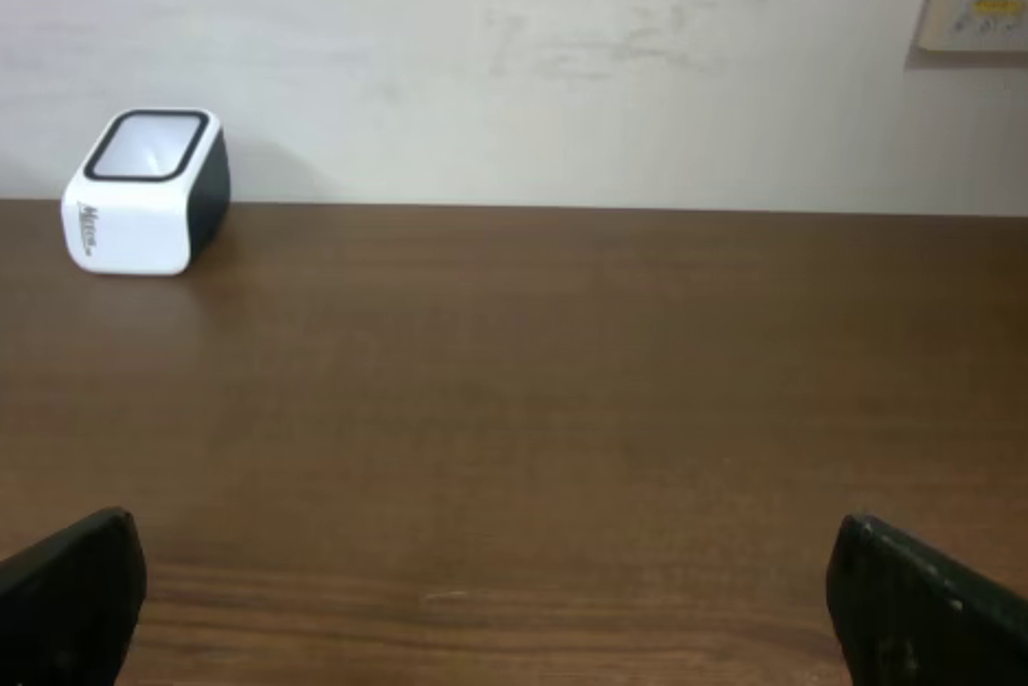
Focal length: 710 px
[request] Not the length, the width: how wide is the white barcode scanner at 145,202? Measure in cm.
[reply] 11.7 cm
